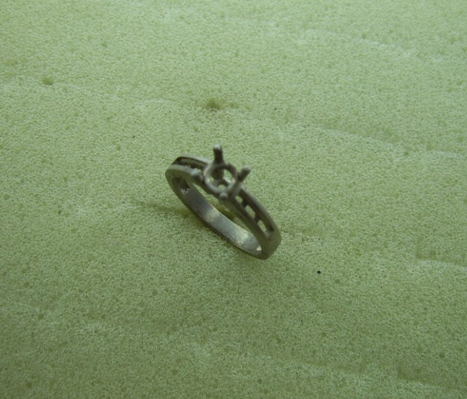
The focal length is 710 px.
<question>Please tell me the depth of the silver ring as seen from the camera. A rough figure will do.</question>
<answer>10 centimetres</answer>
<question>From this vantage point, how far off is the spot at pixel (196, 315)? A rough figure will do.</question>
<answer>11 centimetres</answer>
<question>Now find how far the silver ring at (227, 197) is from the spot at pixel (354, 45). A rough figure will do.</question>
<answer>5 centimetres</answer>
